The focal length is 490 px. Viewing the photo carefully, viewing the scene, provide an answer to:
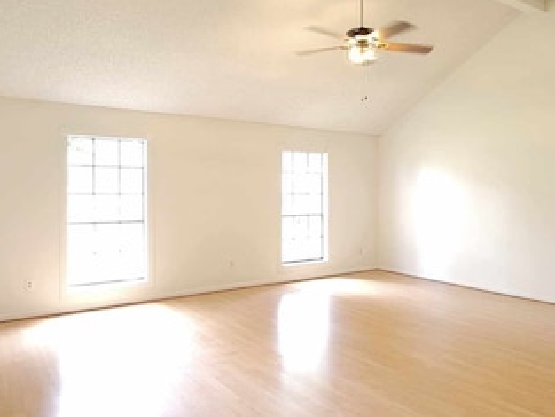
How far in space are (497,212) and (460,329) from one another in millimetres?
2335

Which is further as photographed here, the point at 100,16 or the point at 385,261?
the point at 385,261

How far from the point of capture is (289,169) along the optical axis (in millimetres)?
8014

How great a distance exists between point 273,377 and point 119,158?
393 cm

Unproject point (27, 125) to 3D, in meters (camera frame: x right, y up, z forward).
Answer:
(-2.76, 0.95, 5.93)

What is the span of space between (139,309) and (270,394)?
3.17 m

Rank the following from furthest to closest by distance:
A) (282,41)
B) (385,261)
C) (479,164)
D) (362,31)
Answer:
(385,261), (479,164), (282,41), (362,31)

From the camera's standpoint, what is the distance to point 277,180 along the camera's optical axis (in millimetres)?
7702

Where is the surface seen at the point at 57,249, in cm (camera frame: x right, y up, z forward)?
(-251, -47, 612)

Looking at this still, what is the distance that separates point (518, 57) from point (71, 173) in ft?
19.2

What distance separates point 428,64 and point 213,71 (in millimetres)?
3010

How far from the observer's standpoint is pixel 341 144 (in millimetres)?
8371

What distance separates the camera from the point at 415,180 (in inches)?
314

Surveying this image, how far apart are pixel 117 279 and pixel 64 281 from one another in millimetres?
638

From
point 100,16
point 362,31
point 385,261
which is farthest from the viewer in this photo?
point 385,261

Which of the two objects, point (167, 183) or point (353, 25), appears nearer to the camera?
point (353, 25)

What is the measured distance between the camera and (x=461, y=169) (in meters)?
7.05

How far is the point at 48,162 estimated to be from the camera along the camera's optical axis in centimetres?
604

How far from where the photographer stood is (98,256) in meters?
6.55

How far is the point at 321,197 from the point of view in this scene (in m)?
8.33

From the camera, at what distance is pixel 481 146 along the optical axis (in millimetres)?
6719

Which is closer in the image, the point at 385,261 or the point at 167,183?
the point at 167,183

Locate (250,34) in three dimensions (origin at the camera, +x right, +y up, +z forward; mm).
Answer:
(-261, 1900, 5356)
